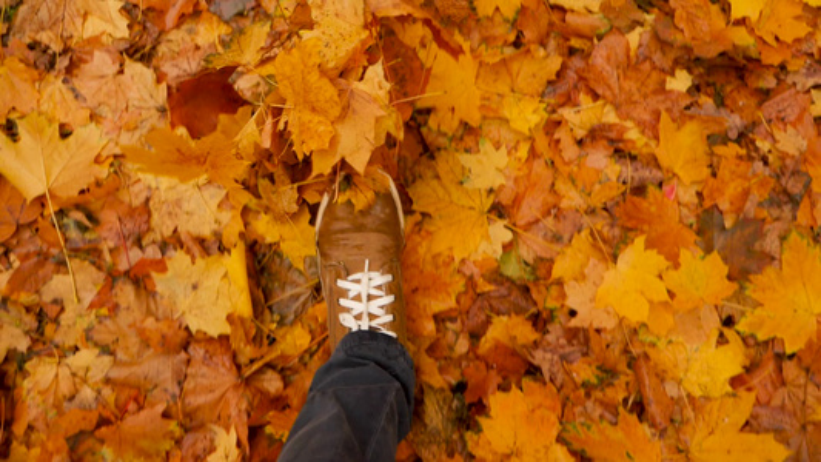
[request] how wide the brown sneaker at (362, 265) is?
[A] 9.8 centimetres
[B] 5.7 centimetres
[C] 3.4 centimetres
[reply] [A] 9.8 centimetres
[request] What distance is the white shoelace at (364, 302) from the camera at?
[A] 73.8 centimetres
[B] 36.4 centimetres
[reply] [A] 73.8 centimetres
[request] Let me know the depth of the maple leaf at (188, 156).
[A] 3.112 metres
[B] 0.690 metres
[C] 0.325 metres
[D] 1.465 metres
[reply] [B] 0.690 metres
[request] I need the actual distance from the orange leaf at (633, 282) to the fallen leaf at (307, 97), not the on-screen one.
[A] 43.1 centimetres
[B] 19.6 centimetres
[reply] [A] 43.1 centimetres
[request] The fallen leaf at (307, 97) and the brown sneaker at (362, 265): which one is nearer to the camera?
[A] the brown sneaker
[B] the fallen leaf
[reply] [B] the fallen leaf
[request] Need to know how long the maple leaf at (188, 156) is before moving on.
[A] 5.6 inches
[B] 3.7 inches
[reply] [A] 5.6 inches
